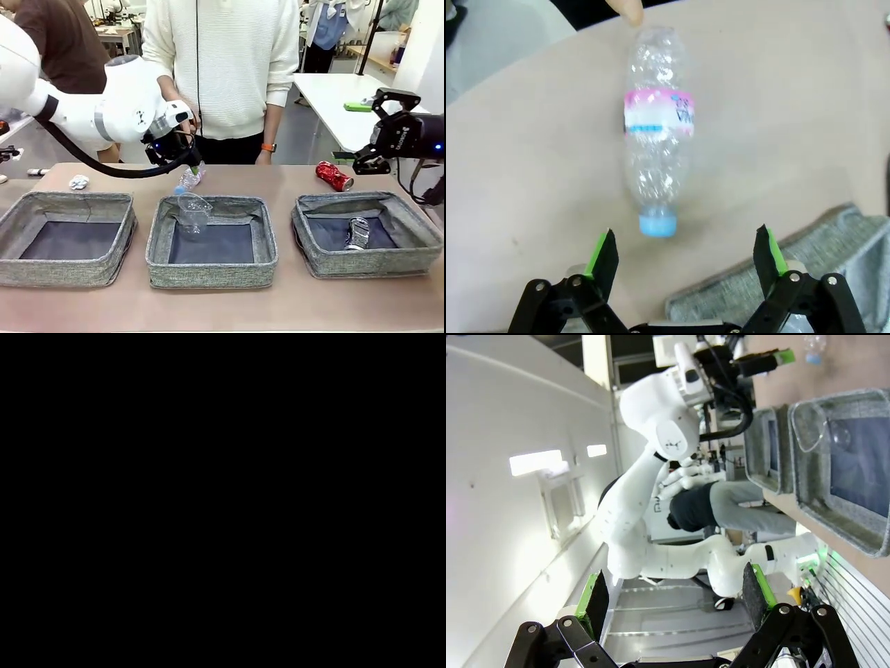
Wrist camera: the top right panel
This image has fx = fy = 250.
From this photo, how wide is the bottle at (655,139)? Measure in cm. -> about 5.5 cm
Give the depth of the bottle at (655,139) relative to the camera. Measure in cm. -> about 18.8 cm
